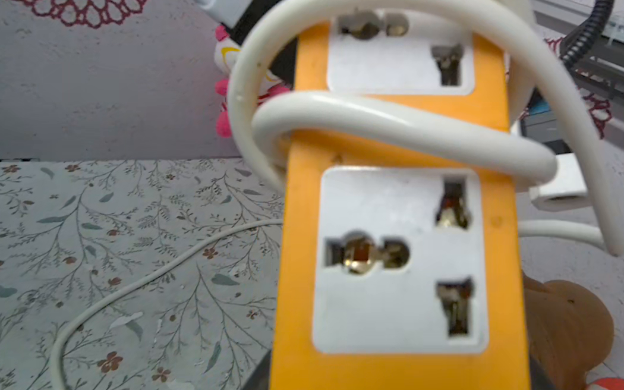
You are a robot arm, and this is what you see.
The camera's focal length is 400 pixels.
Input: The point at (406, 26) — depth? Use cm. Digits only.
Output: 8.7
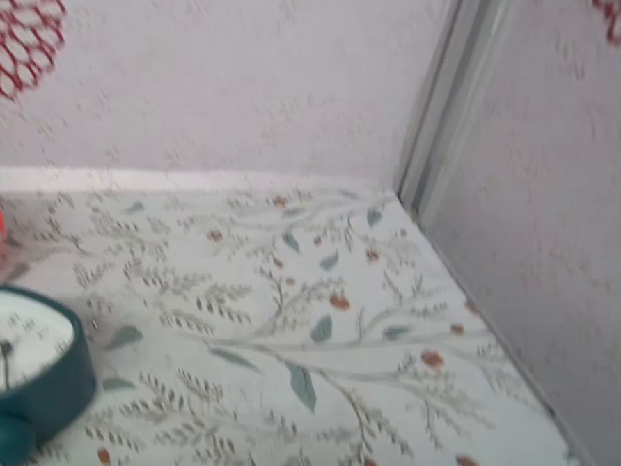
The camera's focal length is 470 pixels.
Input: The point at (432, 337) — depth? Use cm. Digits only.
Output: 39.6
